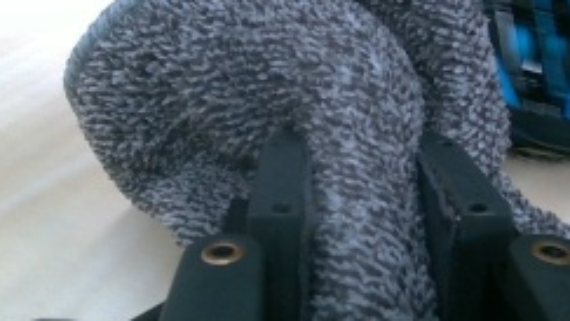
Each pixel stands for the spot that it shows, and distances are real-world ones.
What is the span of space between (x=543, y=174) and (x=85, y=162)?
0.562ft

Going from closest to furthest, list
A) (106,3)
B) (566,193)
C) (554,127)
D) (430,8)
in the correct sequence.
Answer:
(430,8) → (554,127) → (566,193) → (106,3)

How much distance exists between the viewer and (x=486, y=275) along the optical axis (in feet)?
0.232

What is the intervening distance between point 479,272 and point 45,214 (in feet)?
0.468

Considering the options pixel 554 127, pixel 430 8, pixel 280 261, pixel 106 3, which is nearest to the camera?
pixel 280 261

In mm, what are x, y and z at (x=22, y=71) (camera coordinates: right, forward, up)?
(-99, 194, 34)

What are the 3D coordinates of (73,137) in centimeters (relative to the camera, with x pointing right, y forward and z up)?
(-7.4, 18.3, 0.8)

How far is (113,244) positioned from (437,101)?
11.4 centimetres

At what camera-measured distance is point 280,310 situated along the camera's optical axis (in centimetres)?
7.0

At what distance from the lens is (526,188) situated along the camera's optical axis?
0.192 meters

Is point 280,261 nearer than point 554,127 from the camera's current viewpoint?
Yes

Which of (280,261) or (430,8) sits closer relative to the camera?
(280,261)

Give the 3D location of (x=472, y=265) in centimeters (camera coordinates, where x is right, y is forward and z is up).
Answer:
(2.6, 7.0, -1.5)

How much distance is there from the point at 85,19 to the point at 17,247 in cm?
9.7

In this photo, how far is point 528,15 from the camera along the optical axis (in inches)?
7.53

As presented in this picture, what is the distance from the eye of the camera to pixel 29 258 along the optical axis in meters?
0.161

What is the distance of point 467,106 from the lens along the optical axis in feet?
0.318

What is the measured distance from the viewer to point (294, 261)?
2.73 inches

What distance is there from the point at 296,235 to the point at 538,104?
0.143 m

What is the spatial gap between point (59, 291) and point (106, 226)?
2.4cm

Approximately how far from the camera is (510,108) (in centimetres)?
17.0

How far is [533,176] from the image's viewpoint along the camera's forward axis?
19.5cm
